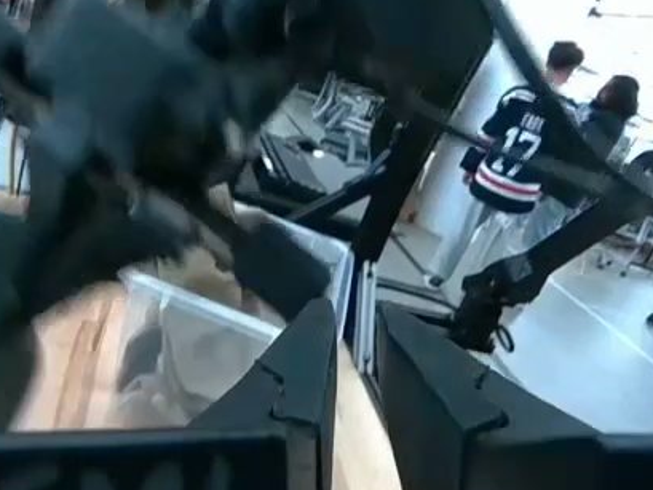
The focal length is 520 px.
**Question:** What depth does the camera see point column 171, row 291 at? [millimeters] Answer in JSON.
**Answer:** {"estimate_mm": 405}

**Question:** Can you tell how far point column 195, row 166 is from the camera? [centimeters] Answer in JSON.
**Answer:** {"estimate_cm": 19.0}

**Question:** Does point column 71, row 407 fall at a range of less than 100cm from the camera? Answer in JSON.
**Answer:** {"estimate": true}

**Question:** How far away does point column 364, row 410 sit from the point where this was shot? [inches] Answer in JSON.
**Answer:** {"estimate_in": 23.5}

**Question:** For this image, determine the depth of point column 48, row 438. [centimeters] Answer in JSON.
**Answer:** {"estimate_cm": 3.6}

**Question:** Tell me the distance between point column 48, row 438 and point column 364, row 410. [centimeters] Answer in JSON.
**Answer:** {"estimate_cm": 59.1}

